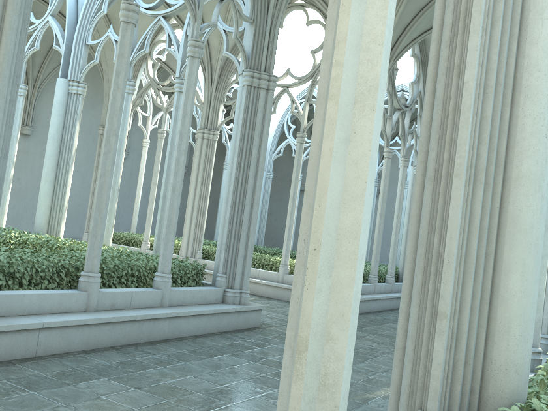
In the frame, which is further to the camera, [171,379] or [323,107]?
[171,379]

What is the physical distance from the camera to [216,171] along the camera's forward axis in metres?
29.5

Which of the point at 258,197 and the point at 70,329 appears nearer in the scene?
the point at 70,329

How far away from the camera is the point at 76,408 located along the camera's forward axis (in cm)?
450

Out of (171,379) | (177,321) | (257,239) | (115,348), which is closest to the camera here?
(171,379)

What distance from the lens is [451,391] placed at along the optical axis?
9.07 ft

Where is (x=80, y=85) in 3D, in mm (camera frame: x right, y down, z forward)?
(-3921, -2427, 11643)

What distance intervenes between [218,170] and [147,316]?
74.9 ft

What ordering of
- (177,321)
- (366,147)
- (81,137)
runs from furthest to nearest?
(81,137), (177,321), (366,147)

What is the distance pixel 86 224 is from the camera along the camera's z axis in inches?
684

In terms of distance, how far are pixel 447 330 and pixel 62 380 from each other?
147 inches

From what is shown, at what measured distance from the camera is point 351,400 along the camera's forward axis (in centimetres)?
580

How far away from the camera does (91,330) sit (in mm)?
6410

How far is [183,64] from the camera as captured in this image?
10316 millimetres

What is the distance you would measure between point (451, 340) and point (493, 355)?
0.79 feet

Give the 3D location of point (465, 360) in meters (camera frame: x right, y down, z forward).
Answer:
(0.91, 0.74, 2.79)

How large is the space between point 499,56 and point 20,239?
9517mm

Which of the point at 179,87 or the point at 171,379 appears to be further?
the point at 179,87

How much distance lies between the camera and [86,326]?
250 inches

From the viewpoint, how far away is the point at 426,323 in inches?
112

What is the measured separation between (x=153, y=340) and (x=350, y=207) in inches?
245

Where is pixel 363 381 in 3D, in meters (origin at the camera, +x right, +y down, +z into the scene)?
(1.03, 2.01, 6.67)

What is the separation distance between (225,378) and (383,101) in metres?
4.88
